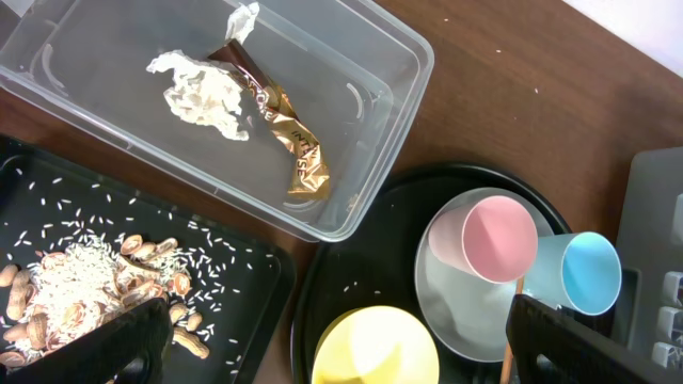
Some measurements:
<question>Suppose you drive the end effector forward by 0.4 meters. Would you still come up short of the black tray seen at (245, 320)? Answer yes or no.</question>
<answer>no</answer>
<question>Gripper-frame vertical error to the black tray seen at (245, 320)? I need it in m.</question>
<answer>down: 0.179 meters</answer>
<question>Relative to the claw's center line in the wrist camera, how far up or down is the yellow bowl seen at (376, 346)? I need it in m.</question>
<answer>down: 0.222 meters</answer>
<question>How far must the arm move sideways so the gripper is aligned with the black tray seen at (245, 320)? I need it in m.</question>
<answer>left: 0.090 meters</answer>
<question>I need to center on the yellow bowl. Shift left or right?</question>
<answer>right</answer>
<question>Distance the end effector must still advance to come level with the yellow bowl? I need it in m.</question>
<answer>0.176 meters</answer>
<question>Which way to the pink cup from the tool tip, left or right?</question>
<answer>right</answer>
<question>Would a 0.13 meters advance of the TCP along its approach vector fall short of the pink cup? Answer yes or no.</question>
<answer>yes</answer>
